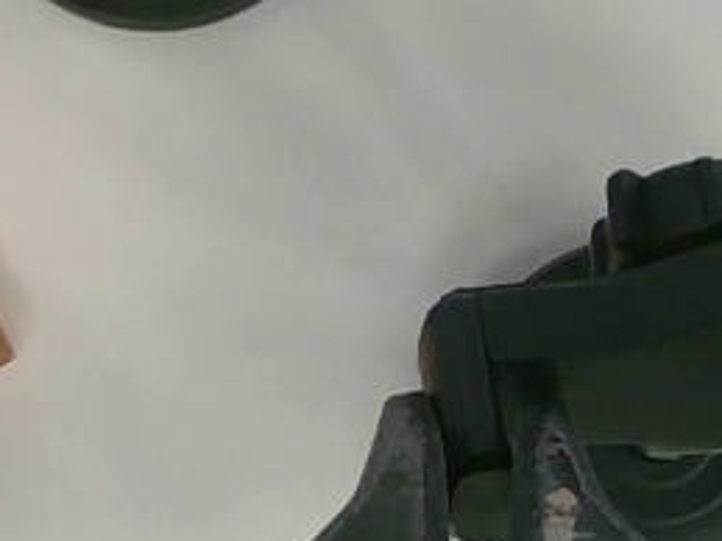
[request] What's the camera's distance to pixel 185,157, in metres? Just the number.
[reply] 0.372
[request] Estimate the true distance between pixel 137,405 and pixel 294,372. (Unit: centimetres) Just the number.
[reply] 4.6
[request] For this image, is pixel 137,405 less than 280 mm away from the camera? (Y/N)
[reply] N
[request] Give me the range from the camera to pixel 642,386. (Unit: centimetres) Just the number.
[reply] 14.4
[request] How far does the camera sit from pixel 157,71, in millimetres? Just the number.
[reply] 375
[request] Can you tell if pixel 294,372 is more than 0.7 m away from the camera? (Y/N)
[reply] N
